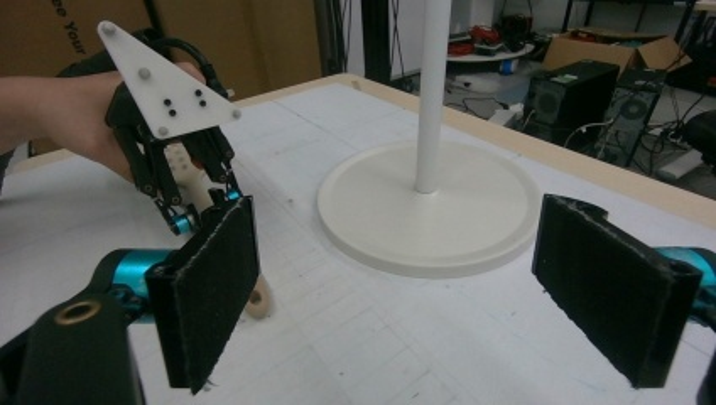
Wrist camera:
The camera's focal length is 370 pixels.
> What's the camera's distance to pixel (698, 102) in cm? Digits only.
215.9
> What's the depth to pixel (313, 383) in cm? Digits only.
20.9
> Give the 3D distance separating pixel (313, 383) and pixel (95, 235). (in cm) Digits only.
27.3
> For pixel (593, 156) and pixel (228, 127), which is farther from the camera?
pixel (593, 156)
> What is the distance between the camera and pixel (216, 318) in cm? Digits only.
7.6
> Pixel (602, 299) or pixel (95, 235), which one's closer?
pixel (602, 299)
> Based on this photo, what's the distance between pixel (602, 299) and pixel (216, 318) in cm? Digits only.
8.3
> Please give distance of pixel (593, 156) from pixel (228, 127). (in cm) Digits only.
165.1
